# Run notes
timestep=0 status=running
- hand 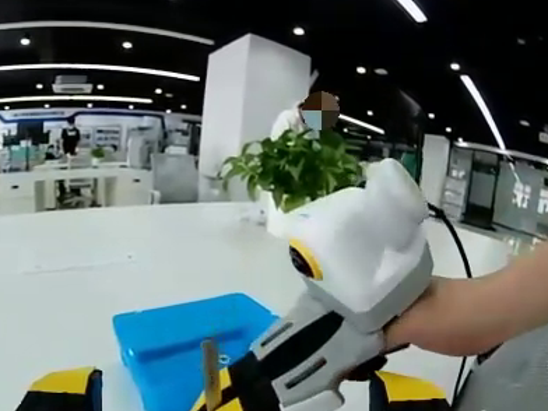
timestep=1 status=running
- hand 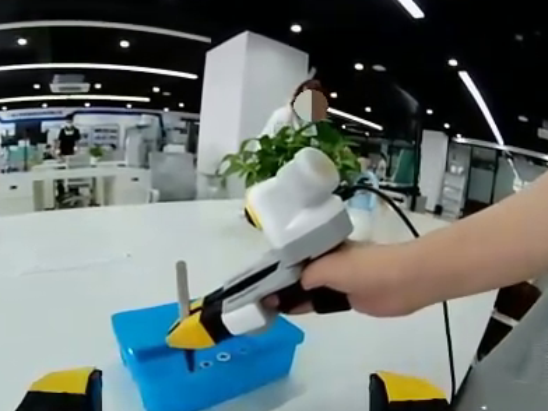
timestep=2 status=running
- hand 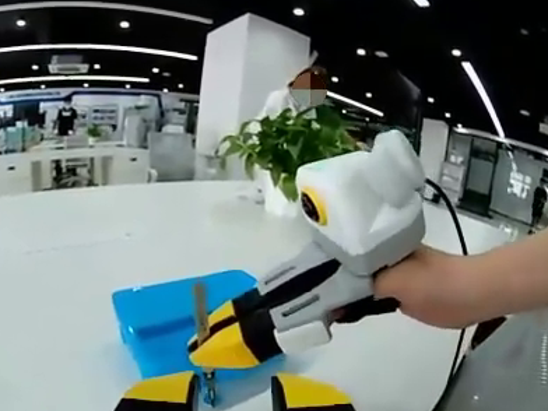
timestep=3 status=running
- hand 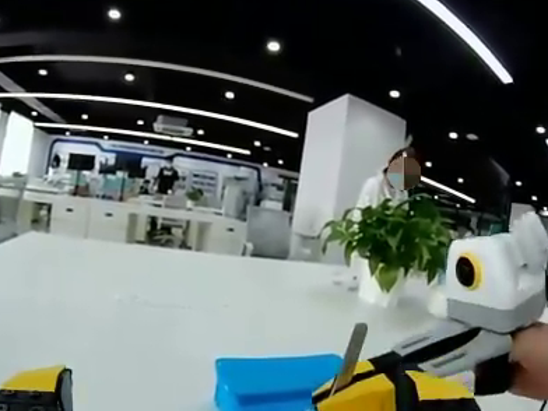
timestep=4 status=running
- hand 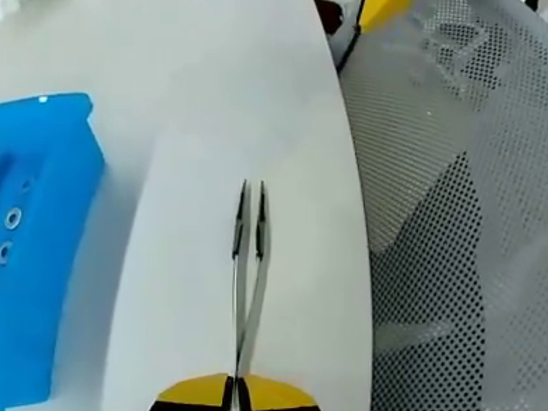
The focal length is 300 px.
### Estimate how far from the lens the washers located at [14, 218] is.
Approximately 14cm.

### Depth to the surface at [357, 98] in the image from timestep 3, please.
Approximately 310cm.

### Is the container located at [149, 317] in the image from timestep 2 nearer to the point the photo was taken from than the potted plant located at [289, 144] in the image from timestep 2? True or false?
True.

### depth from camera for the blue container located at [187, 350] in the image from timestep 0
Approximately 30cm.

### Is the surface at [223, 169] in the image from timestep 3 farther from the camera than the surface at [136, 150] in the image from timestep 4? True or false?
True.

